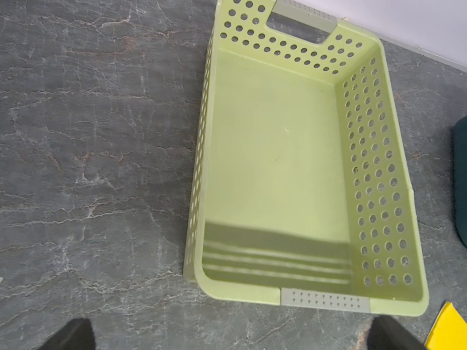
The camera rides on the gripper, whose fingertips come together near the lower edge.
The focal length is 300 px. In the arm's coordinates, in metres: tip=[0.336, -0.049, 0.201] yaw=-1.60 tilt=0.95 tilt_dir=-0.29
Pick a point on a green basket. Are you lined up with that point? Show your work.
Green basket: at (304, 226)
Going straight down, the gripper lands at: (148, 326)
Offset right in the picture ≈ 0.162 m
Offset up in the picture ≈ 0.091 m
Picture right, in the arm's axes = (cos(yaw), sin(yaw)) = (cos(-1.60), sin(-1.60)) = (-0.029, -1.000)
Picture up, in the arm's axes = (-sin(yaw), cos(yaw)) = (1.000, -0.029)
Move = offset right × picture right + offset up × picture up = 0.162 × (-0.029, -1.000) + 0.091 × (1.000, -0.029) = (0.086, -0.165) m
Target = tip + move = (0.336, -0.049) + (0.086, -0.165) = (0.422, -0.214) m
Distance to move = √(0.086² + (-0.165)²) = 0.186 m
Lined up (within 0.02 m)? 0.186 ≥ 0.02, so no
